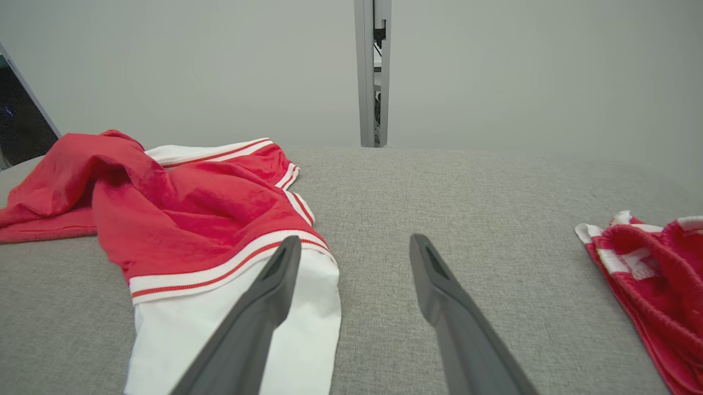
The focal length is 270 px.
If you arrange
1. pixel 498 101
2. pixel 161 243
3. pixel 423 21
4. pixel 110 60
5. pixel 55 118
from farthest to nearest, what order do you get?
1. pixel 55 118
2. pixel 110 60
3. pixel 498 101
4. pixel 423 21
5. pixel 161 243

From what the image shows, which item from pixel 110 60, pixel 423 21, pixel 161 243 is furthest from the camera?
pixel 110 60

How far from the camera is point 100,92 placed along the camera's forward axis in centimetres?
69.7

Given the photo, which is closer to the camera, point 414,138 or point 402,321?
point 402,321

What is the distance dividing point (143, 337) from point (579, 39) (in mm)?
740

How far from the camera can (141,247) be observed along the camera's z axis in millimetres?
190

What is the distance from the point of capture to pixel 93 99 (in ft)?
2.338

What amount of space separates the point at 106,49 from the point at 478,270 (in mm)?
902

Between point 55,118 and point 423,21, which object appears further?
point 55,118

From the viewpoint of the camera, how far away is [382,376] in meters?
0.140

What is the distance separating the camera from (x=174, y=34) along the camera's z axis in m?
0.589

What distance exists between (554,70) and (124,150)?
699 mm

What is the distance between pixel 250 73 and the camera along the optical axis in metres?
0.616

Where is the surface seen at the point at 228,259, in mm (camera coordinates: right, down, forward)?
(-83, 42, 186)

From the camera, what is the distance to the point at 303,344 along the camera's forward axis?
5.99 inches

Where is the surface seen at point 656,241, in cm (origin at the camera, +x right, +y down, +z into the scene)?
(18.3, 2.6, 15.4)

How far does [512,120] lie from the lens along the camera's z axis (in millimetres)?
592

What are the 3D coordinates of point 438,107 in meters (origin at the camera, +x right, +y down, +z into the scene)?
(0.195, -0.201, 0.603)

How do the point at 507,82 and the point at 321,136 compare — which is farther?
the point at 321,136

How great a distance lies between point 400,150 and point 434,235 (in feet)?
0.615

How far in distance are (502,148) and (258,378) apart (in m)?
0.695

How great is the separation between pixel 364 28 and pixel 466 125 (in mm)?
302

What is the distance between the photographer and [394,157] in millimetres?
359
